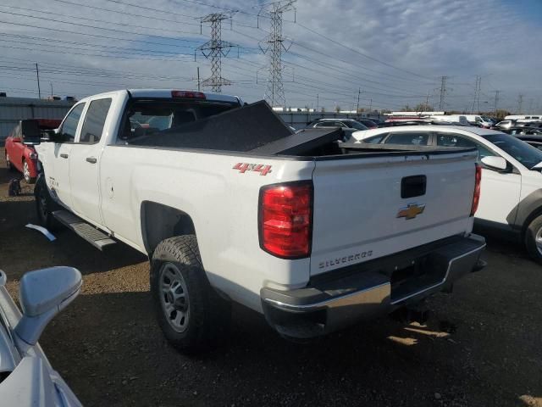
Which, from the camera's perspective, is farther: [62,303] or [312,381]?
[312,381]

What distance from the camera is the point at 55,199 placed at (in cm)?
598

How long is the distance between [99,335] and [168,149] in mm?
1754

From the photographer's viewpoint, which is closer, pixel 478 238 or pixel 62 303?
pixel 62 303

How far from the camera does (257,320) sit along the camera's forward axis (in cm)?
389

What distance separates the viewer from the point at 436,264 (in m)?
3.08

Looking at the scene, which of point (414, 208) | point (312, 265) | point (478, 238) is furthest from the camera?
point (478, 238)

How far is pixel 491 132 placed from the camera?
6.50 m

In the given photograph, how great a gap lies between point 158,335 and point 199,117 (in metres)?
2.66

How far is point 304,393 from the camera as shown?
2.88 metres

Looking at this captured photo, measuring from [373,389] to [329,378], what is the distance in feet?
1.05

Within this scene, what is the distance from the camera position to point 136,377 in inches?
120

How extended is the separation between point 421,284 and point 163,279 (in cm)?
200

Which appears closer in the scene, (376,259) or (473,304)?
(376,259)

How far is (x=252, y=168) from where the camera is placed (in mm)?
2469

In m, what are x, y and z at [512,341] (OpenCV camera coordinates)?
(2.12, 1.21, 3.62)

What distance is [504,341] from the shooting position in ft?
11.9

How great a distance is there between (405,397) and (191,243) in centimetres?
185

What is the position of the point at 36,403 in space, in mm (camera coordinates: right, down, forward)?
(-734, 625, 1297)

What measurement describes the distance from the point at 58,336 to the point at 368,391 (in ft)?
8.55

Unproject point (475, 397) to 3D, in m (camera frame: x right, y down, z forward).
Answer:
(1.42, 1.34, 2.88)

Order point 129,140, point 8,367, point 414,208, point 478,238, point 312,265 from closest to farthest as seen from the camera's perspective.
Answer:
1. point 8,367
2. point 312,265
3. point 414,208
4. point 478,238
5. point 129,140

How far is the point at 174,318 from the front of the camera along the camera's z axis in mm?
3338
